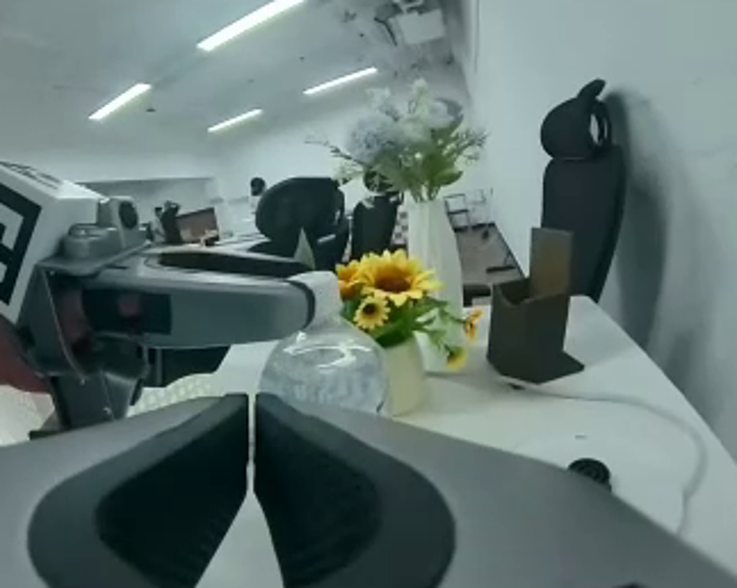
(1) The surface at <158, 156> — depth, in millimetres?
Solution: Around 4824 millimetres.
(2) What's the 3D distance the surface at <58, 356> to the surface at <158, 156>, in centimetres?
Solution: Around 625.5 centimetres.
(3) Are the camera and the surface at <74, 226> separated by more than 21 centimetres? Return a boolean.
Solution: False
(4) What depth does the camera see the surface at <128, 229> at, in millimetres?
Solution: Around 173 millimetres.
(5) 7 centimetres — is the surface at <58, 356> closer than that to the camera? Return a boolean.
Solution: False
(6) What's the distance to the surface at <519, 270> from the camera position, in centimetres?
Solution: Around 365.9 centimetres.
